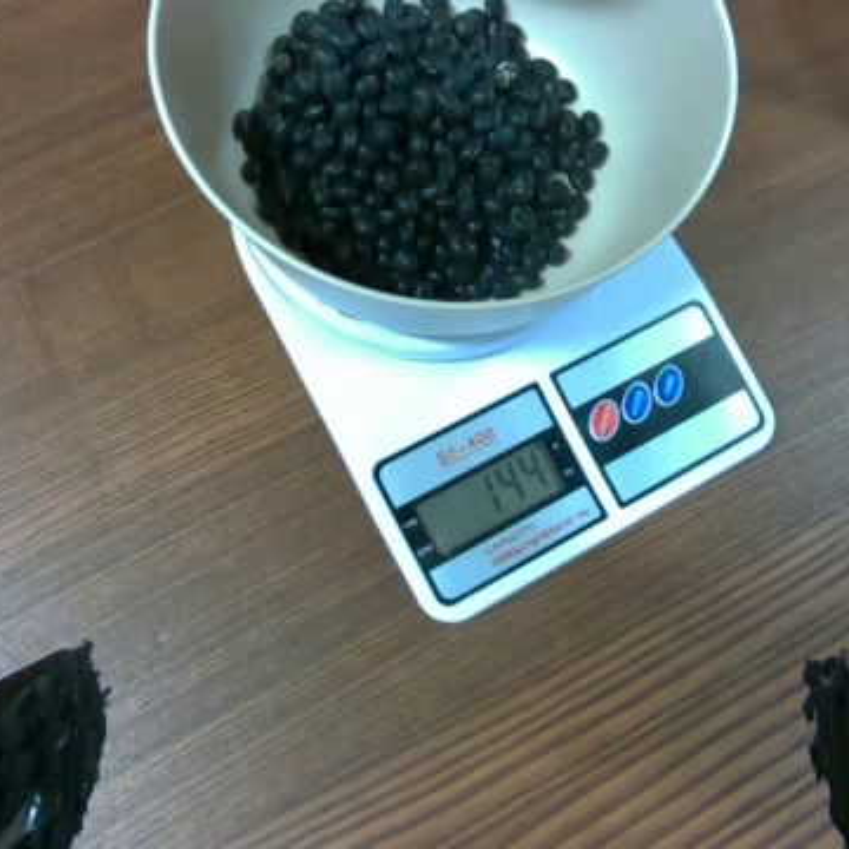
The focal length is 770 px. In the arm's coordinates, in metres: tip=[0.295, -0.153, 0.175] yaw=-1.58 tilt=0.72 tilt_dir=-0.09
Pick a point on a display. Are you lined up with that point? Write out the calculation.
Display: pixel (517, 482)
Going straight down, the gripper lands at: (435, 654)
Gap right in the picture ≈ 0.027 m
Gap up in the picture ≈ 0.060 m
Picture right, in the arm's axes = (cos(yaw), sin(yaw)) = (cos(-1.58), sin(-1.58)) = (-0.009, -1.000)
Picture up, in the arm's axes = (-sin(yaw), cos(yaw)) = (1.000, -0.009)
Move = gap right · picture right + gap up · picture up = 0.027 · (-0.009, -1.000) + 0.060 · (1.000, -0.009) = (0.060, -0.028) m
New position = tip + move = (0.295, -0.153) + (0.060, -0.028) = (0.355, -0.181) m
Distance to move = √(0.060² + (-0.028)²) = 0.066 m
Lined up (within 0.02 m)? 0.066 ≥ 0.02, so no
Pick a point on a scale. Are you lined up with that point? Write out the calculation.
Scale: pixel (524, 437)
Going straight down, the gripper lands at: (435, 654)
Gap right in the picture ≈ 0.029 m
Gap up in the picture ≈ 0.076 m
Picture right, in the arm's axes = (cos(yaw), sin(yaw)) = (cos(-1.58), sin(-1.58)) = (-0.009, -1.000)
Picture up, in the arm's axes = (-sin(yaw), cos(yaw)) = (1.000, -0.009)
Move = gap right · picture right + gap up · picture up = 0.029 · (-0.009, -1.000) + 0.076 · (1.000, -0.009) = (0.076, -0.030) m
New position = tip + move = (0.295, -0.153) + (0.076, -0.030) = (0.371, -0.183) m
Distance to move = √(0.076² + (-0.030)²) = 0.082 m
Lined up (within 0.02 m)? 0.082 ≥ 0.02, so no
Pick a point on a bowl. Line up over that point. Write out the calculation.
Bowl: pixel (645, 50)
Going straight down, the gripper lands at: (435, 654)
Gap right in the picture ≈ 0.065 m
Gap up in the picture ≈ 0.202 m
Picture right, in the arm's axes = (cos(yaw), sin(yaw)) = (cos(-1.58), sin(-1.58)) = (-0.009, -1.000)
Picture up, in the arm's axes = (-sin(yaw), cos(yaw)) = (1.000, -0.009)
Move = gap right · picture right + gap up · picture up = 0.065 · (-0.009, -1.000) + 0.202 · (1.000, -0.009) = (0.201, -0.067) m
New position = tip + move = (0.295, -0.153) + (0.201, -0.067) = (0.496, -0.220) m
Distance to move = √(0.201² + (-0.067)²) = 0.212 m
Lined up before the move (within 0.02 m)? 0.212 ≥ 0.02, so no
